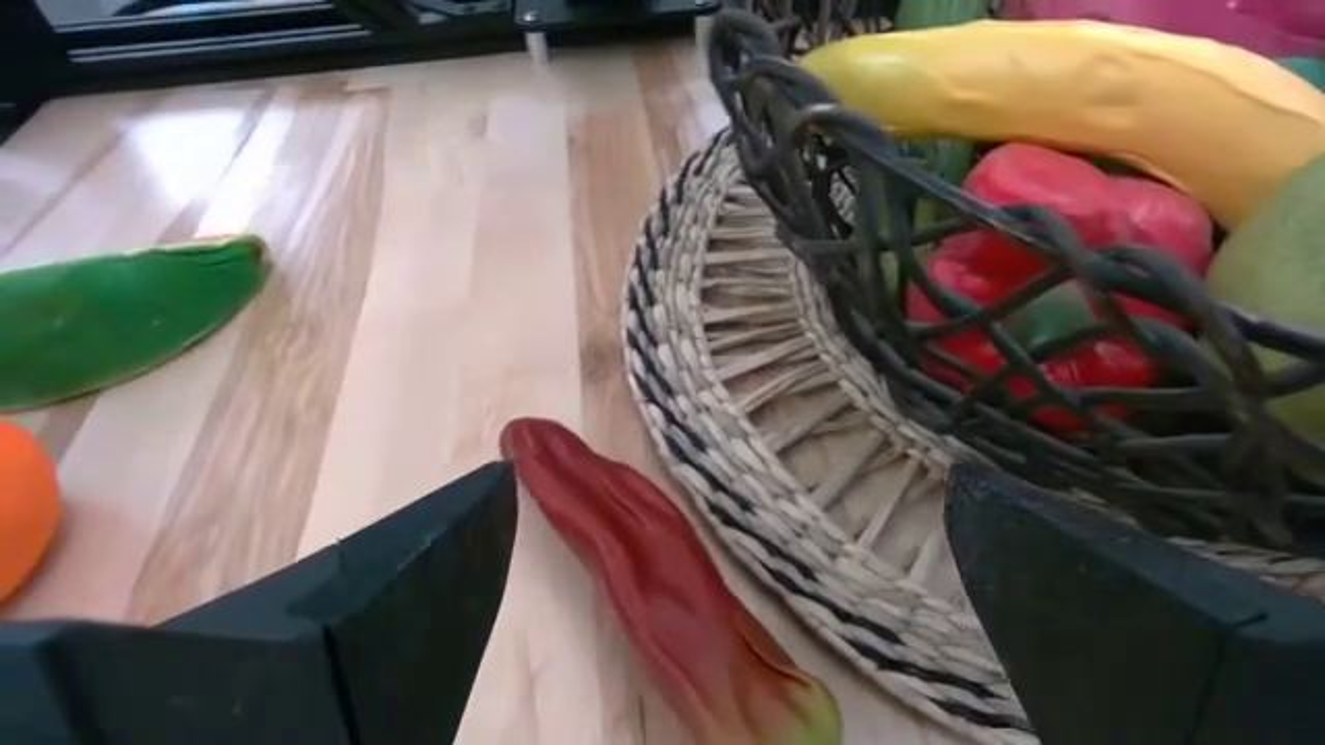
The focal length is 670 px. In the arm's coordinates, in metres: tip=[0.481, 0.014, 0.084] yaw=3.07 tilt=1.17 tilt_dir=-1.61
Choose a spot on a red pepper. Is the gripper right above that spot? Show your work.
Red pepper: at (663, 590)
Spot straight below the gripper: (731, 652)
Error right in the image ≈ -0.015 m
Error up in the image ≈ 0.015 m
Image right, in the arm's axes = (cos(yaw), sin(yaw)) = (cos(3.07), sin(3.07)) = (-0.997, 0.072)
Image up, in the arm's axes = (-sin(yaw), cos(yaw)) = (-0.072, -0.997)
Move = error right * image right + error up * image up = -0.015 * (-0.997, 0.072) + 0.015 * (-0.072, -0.997) = (0.014, -0.016) m
New position = tip + move = (0.481, 0.014) + (0.014, -0.016) = (0.495, -0.002) m
Length of the move = sqrt(0.014^2 + (-0.016)^2) = 0.021 m
Lined up (within 0.02 m)? 0.021 >= 0.02, so no
